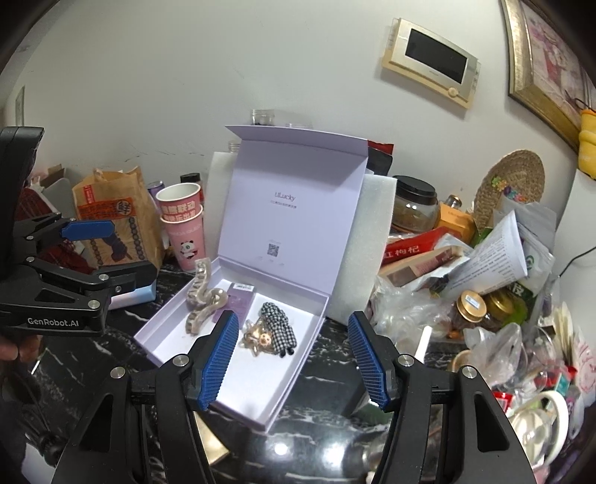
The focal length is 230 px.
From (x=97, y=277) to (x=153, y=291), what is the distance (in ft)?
1.093

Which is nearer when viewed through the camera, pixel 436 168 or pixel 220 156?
pixel 220 156

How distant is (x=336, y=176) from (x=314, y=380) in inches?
12.14

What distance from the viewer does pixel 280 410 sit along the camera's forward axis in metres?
0.262

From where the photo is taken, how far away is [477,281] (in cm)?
29.6

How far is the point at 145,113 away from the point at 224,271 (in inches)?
23.44

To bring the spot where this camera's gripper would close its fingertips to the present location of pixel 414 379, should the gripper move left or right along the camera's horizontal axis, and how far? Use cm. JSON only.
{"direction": "right", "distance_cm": 4.0}

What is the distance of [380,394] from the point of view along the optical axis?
67mm

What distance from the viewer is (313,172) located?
1.120ft

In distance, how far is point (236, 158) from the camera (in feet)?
1.261

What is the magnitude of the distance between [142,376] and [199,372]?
0.024 metres

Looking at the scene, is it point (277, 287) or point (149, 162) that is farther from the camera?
point (149, 162)

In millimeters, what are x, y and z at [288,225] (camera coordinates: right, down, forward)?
(-9, -46, 368)

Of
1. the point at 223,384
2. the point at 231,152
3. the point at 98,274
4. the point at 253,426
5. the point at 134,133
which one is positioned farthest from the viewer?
the point at 134,133

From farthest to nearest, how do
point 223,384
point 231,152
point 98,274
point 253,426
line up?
point 231,152, point 223,384, point 253,426, point 98,274

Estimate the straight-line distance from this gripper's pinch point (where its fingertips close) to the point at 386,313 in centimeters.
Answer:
21.6

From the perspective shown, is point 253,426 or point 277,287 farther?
point 277,287

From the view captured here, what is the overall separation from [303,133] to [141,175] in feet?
1.120

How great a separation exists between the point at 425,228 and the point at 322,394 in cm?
39.9

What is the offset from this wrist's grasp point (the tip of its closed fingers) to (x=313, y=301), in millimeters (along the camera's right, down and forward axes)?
(32, 44, 255)

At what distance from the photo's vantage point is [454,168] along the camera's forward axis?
0.463 metres

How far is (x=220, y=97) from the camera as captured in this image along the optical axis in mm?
477

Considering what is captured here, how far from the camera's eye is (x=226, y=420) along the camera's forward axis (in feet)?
0.791

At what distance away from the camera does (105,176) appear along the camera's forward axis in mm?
320

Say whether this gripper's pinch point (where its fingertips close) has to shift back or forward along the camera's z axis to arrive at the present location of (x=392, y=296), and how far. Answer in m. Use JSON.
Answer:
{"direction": "forward", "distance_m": 0.146}

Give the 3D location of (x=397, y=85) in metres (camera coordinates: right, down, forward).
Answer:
(0.240, -0.393, 0.387)

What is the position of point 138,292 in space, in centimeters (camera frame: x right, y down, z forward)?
(-30.1, 7.4, 36.7)
